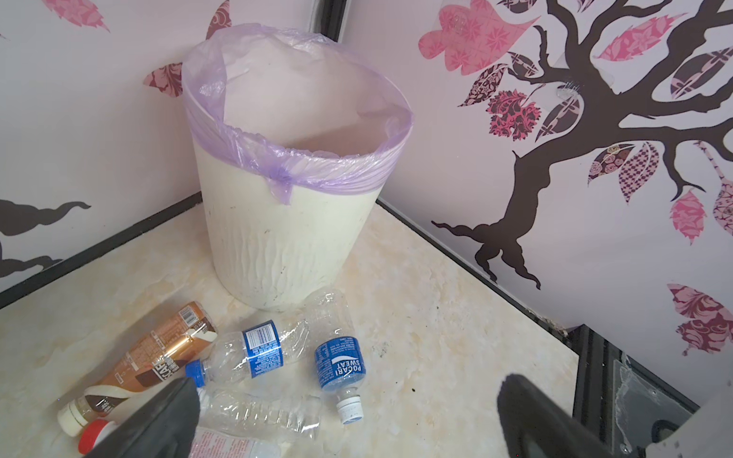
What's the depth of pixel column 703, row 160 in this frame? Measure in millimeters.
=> It's about 466 millimeters away.
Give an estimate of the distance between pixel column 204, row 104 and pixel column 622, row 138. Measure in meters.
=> Around 0.579 meters, point to point.
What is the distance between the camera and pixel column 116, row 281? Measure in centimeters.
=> 44.4 centimeters from the camera.
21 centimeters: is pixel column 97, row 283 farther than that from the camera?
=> Yes.
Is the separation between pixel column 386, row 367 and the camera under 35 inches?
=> Yes.
